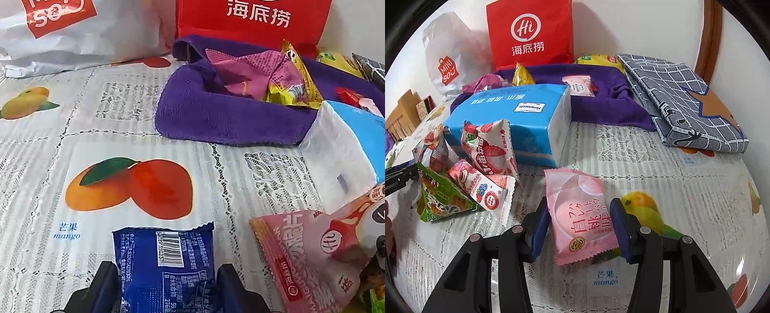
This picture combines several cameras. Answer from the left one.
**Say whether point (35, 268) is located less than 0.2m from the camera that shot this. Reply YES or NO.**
YES

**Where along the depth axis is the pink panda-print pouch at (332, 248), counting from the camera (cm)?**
It's roughly 8.8cm from the lens.

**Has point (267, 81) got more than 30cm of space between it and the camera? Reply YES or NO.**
NO

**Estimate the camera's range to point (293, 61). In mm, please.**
That's 268mm.

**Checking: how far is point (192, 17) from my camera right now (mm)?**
Close to 327mm.

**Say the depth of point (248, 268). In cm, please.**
Maybe 12.4cm.

